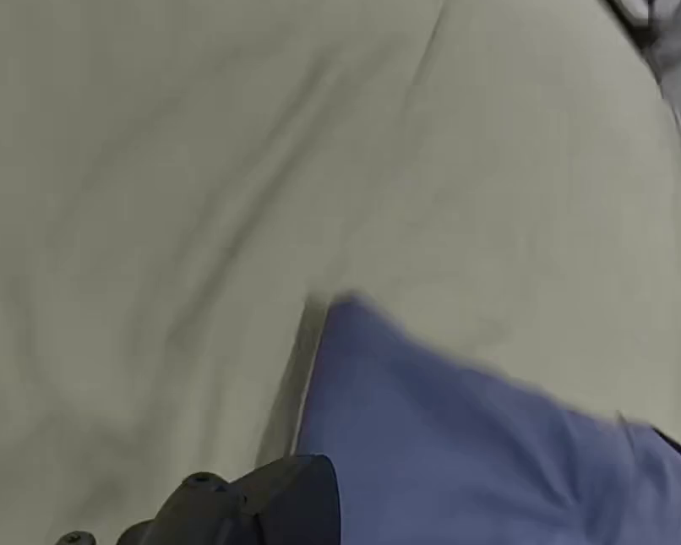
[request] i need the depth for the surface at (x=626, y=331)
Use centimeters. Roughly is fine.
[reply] 41 cm
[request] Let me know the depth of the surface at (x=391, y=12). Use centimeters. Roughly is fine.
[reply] 32 cm
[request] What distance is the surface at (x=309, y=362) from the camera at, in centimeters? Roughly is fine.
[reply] 21 cm
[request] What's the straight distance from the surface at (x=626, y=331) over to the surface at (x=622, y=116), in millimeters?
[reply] 386 mm
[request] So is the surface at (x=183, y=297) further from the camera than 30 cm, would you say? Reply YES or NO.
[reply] NO
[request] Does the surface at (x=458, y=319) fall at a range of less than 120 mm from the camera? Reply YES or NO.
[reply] NO
